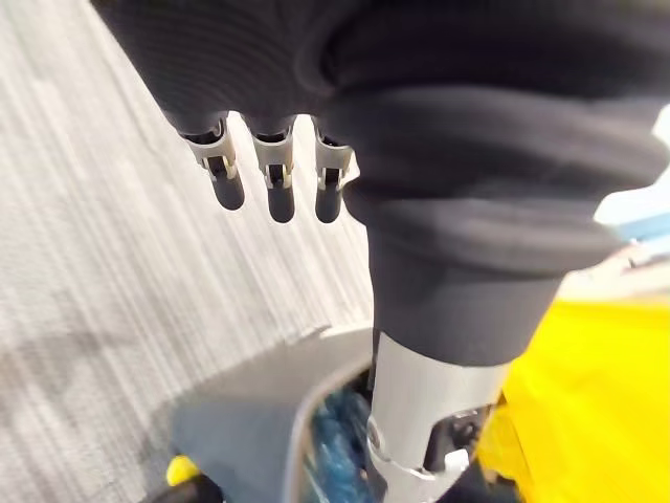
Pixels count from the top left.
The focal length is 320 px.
**Question:** What's the depth to the spot at [461, 285]?
**Answer:** The depth is 6.9 cm.

**Question:** What's the range from the camera to the spot at [201, 40]?
**Answer:** It's roughly 6.1 cm from the lens.

**Question:** Could you estimate how far the spot at [35, 250] is from the camera?
**Answer:** 40.2 cm.

**Question:** Tell me which of the spot at [1, 278] and the spot at [88, 206] is more distant from the lens.
**Answer:** The farther one is the spot at [88, 206].

